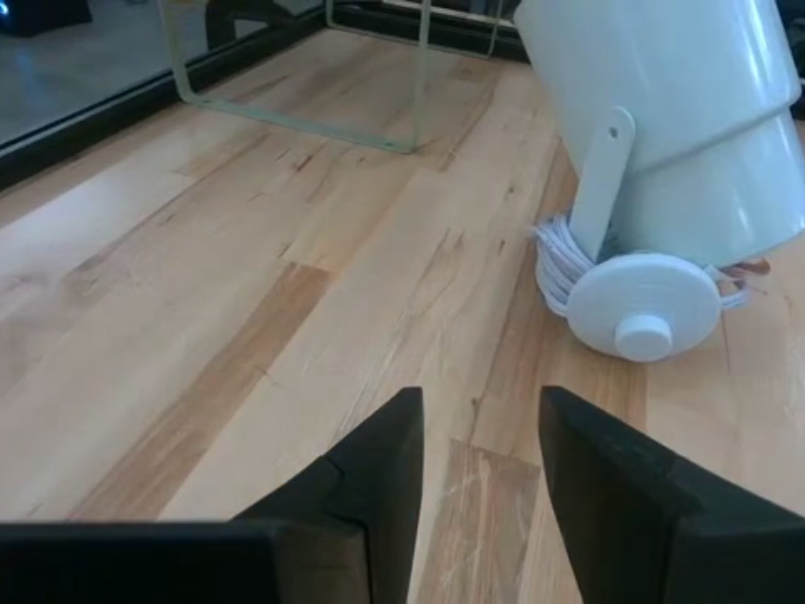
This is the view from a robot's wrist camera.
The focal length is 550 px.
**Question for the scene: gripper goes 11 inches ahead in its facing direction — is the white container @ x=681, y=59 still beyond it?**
no

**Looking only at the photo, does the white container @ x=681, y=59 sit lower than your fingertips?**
No.

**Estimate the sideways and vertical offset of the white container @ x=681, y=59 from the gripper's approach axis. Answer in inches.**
Go 3.5 inches right and 3.0 inches up.

